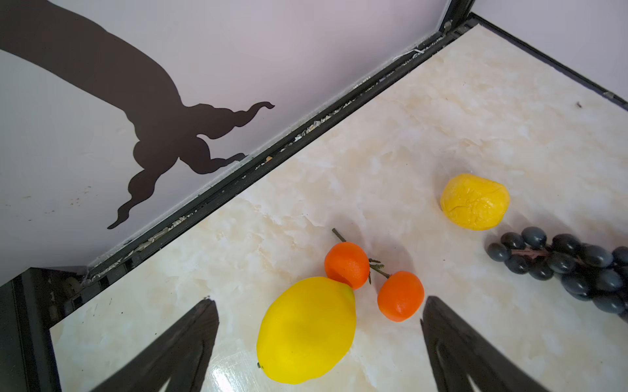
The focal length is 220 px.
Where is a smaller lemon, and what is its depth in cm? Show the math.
Location: (474, 202)
Edge pixels: (466, 228), (482, 177)
Span in the image = sqrt((482 - 466)^2 + (228 - 177)^2) = 53 px
Real span: about 4.9 cm
Distance from the camera = focal length * real span / span in the image = 220 * 4.9 / 53 = 20.3 cm
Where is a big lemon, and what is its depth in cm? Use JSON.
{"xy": [305, 330], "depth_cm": 16.6}
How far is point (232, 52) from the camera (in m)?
0.22
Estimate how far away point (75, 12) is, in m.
0.14
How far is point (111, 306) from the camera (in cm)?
22.3
